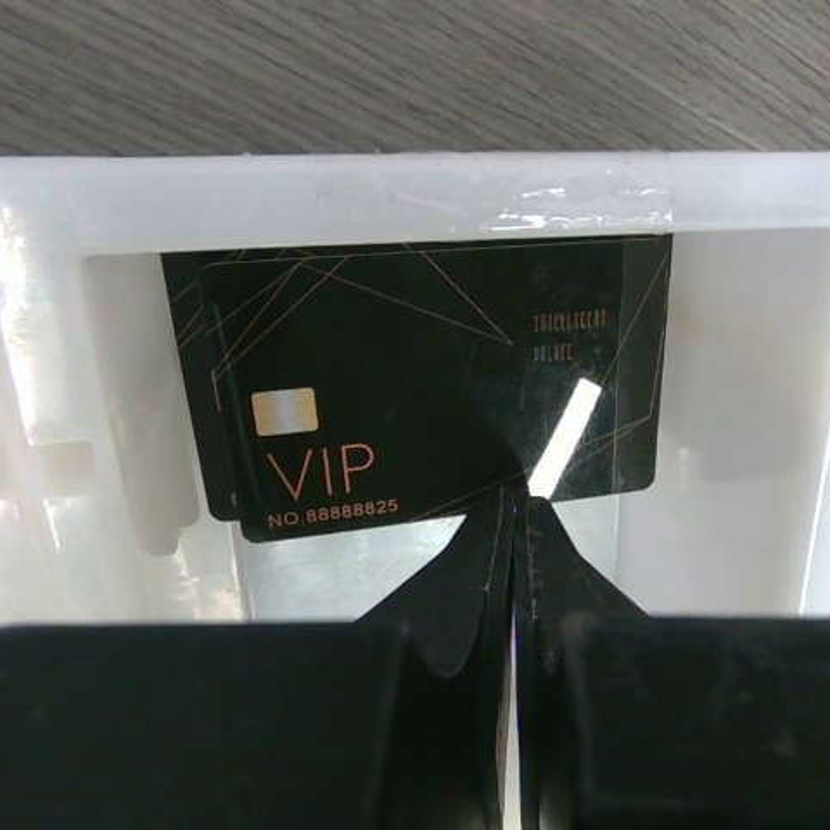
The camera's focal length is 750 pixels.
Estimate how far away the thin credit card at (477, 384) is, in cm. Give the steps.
Real span: about 8.7 cm
Edge pixels: (188, 399), (660, 376)
Span in the image = sqrt((660 - 188)^2 + (399 - 376)^2) = 473 px
Depth = focal length * real span / span in the image = 750 * 8.7 / 473 = 13.8 cm
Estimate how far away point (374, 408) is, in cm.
13.5
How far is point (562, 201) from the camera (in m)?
0.094
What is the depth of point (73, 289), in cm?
8.3
